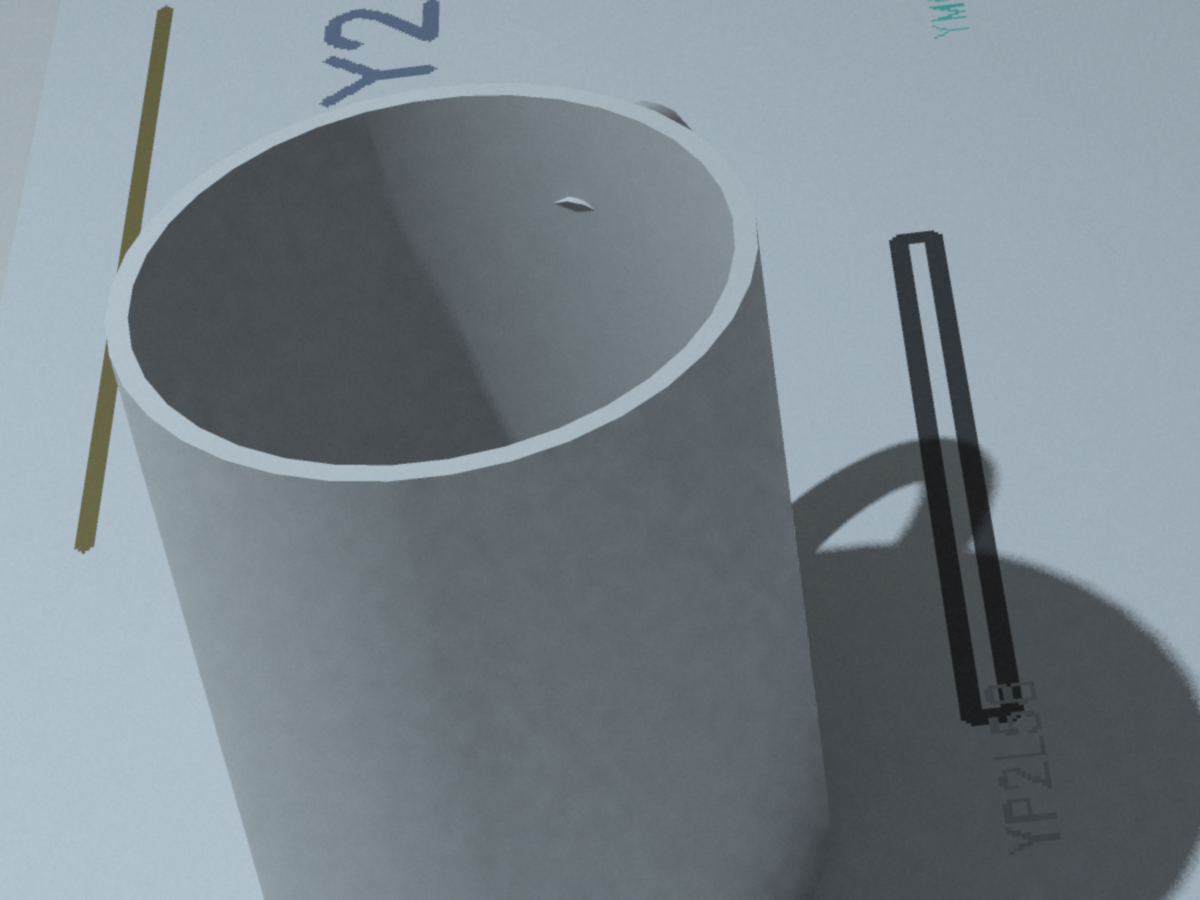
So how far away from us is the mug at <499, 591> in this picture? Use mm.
417
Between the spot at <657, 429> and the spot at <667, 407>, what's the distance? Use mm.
3
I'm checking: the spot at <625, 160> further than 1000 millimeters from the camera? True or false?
false
